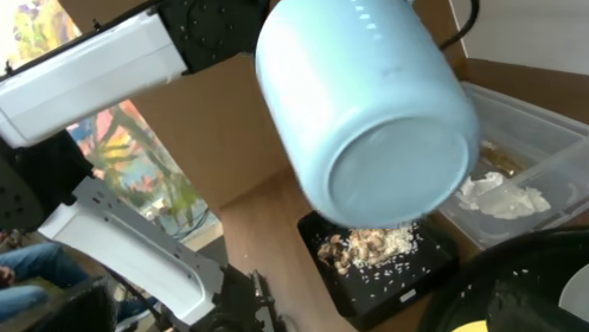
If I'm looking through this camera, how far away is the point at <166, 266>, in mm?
425mm

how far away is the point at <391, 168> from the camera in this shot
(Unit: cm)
12.1cm

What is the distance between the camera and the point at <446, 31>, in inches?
40.3in

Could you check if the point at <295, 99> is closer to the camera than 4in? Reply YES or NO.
NO

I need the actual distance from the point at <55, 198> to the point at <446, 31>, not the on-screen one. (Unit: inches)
39.3in

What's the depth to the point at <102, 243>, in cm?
39.9cm

